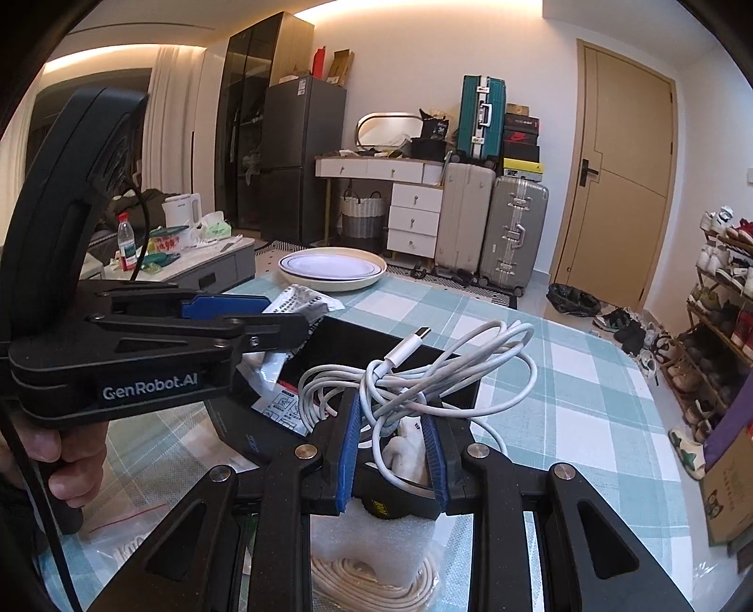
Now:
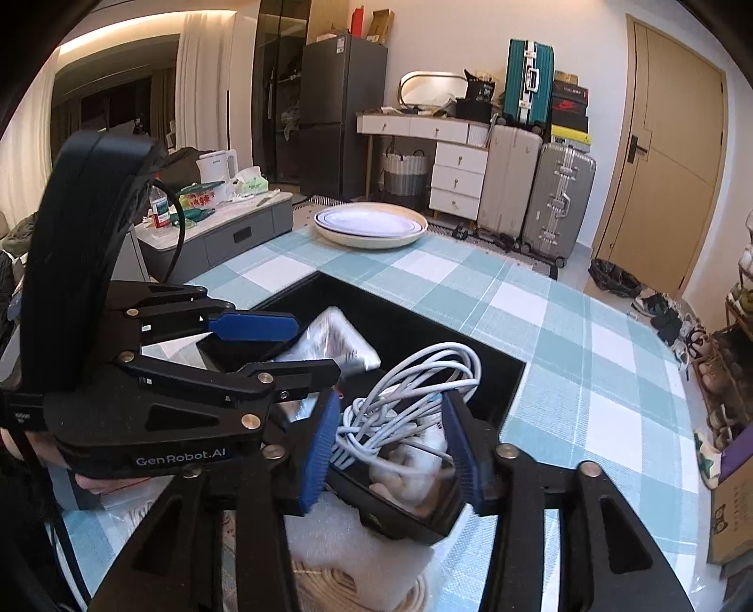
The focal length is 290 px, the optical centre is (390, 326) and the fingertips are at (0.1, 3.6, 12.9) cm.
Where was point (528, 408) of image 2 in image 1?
[495, 428]
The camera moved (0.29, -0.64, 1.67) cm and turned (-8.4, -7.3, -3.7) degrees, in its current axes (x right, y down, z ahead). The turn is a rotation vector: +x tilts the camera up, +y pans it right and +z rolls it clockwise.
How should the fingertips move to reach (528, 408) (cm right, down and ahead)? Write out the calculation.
Same point in image 1: (495, 428)
Lens distortion: too large to triangulate
Estimated depth ≈ 22.7 cm
Right of the camera ≈ 12.1 cm
Down from the camera ≈ 7.2 cm
Offset = (right, down, depth) - fingertips = (12.1, 7.2, 22.7) - (0.1, 3.6, 12.9) = (12.0, 3.6, 9.8) cm
Between the fingers? no
